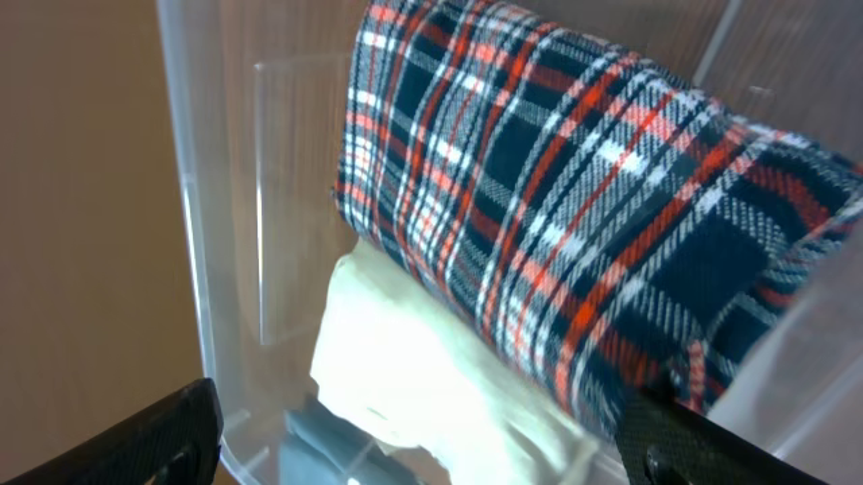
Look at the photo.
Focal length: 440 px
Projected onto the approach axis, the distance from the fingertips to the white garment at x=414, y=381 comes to 12.6 cm.
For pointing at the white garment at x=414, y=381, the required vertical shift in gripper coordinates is down.
